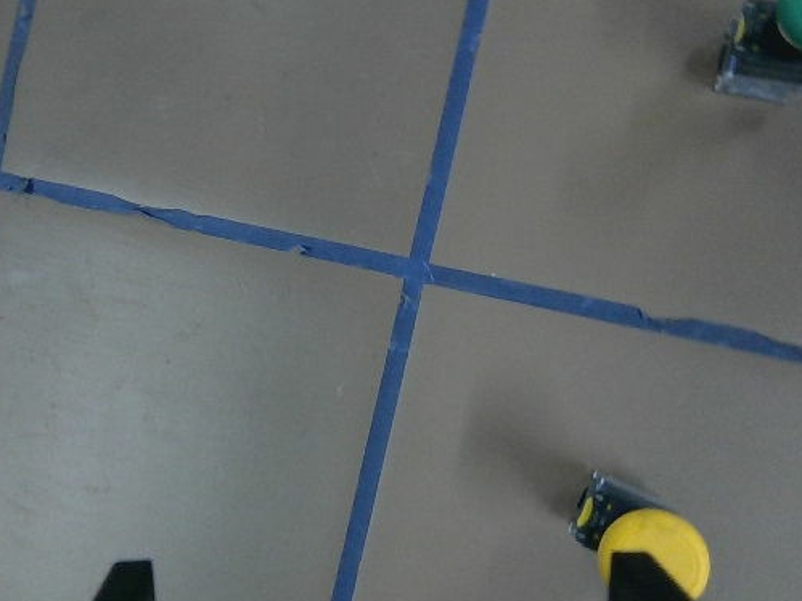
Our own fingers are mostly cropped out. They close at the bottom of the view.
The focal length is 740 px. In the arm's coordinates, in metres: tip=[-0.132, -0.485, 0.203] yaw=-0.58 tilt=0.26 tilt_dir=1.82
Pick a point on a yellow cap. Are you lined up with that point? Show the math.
Yellow cap: at (648, 529)
Where the gripper would land: (428, 455)
Offset right in the image ~ 0.083 m
Offset up in the image ~ -0.017 m
Image right, in the arm's axes = (cos(yaw), sin(yaw)) = (cos(-0.58), sin(-0.58)) = (0.836, -0.548)
Image up, in the arm's axes = (-sin(yaw), cos(yaw)) = (0.548, 0.836)
Move = offset right * image right + offset up * image up = 0.083 * (0.836, -0.548) + (-0.017) * (0.548, 0.836) = (0.060, -0.060) m
Target = tip + move = (-0.132, -0.485) + (0.060, -0.060) = (-0.072, -0.545) m
Distance to move = sqrt(0.060**2 + (-0.060)**2) = 0.085 m
Lined up (within 0.02 m)? 0.085 >= 0.02, so no
